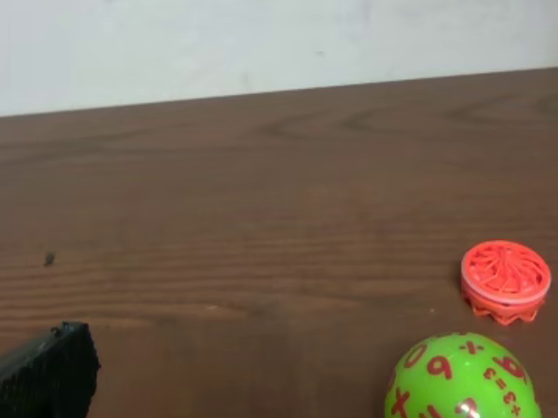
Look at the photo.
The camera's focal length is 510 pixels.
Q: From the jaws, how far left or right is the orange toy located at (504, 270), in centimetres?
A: Around 10.8 cm right.
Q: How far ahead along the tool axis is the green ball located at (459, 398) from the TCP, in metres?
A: Roughly 0.067 m ahead of the tips.
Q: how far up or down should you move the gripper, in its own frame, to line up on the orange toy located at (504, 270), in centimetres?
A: It's 11.7 cm down in the gripper's frame.
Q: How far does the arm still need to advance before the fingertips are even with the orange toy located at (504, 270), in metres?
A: Estimated 0.178 m.
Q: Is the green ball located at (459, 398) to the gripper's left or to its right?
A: That's right.
